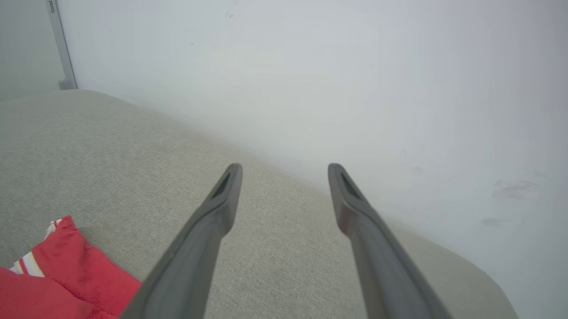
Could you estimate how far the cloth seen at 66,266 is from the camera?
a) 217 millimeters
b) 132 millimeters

a

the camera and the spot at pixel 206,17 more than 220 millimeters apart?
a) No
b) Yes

b

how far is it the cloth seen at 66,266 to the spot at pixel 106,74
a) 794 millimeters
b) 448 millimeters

a

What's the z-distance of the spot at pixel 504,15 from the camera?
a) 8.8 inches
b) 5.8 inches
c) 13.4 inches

c

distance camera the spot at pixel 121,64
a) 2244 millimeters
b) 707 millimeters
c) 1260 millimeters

b

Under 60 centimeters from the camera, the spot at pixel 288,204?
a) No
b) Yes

b

